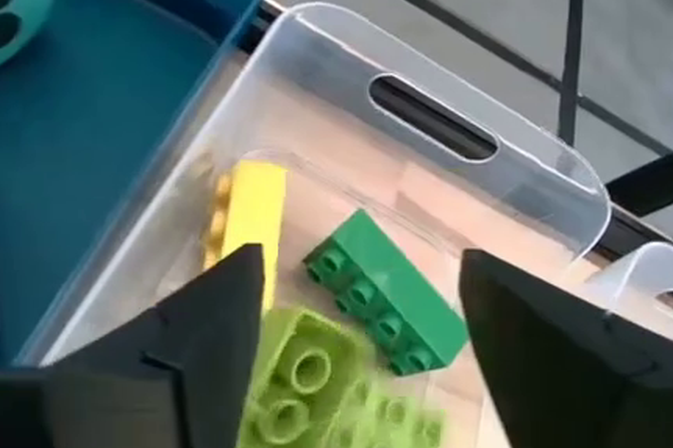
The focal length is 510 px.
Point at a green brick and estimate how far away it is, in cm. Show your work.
Pixel: (386, 286)
Opposite edges: (331, 234), (445, 366)
Apparent span = √((445 − 331)² + (366 − 234)²) = 174 px
Physical span ≈ 6.4 cm
Depth = focal length × physical span ÷ apparent span = 510 × 6.4 ÷ 174 = 18.8 cm
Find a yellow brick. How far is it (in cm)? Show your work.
Pixel: (241, 202)
Opposite edges: (206, 231), (278, 238)
Apparent span = √((278 − 206)² + (238 − 231)²) = 72 px
Physical span ≈ 2.6 cm
Depth = focal length × physical span ÷ apparent span = 510 × 2.6 ÷ 72 = 18.4 cm
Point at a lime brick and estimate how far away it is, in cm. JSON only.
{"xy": [316, 375], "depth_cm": 16.1}
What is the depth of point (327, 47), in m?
0.18
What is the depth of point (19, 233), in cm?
18.4
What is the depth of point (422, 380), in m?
0.22
